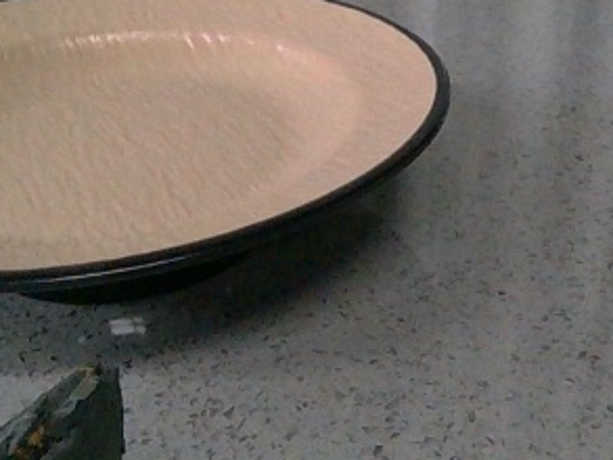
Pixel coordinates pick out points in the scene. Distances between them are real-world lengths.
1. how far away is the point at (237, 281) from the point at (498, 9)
0.305 m
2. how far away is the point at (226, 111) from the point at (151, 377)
0.122 m
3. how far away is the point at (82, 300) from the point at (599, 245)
0.167 m
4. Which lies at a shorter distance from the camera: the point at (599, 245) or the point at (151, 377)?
the point at (151, 377)
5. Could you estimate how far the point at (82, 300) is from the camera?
0.254 m
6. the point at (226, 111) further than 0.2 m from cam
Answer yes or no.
yes
